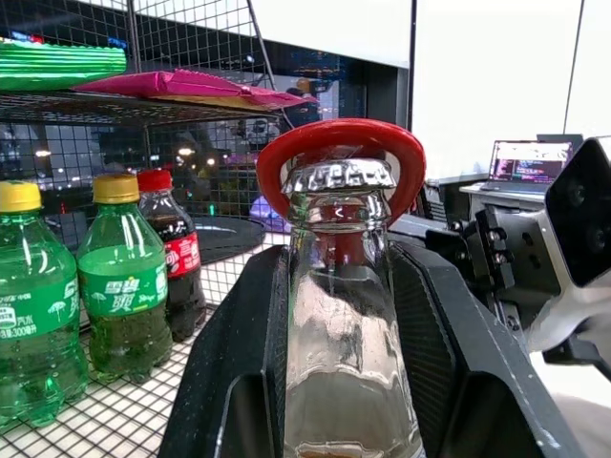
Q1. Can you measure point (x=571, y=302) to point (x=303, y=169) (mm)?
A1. roughly 123 mm

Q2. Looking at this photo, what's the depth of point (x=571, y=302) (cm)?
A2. The camera is 14.4 cm from point (x=571, y=302).

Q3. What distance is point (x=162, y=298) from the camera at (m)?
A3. That's 0.311 m.

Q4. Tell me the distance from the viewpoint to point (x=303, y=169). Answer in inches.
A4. Around 3.5 in.

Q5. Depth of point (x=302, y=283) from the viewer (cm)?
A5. Looks like 9.2 cm.

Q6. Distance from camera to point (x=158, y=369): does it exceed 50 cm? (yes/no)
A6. No

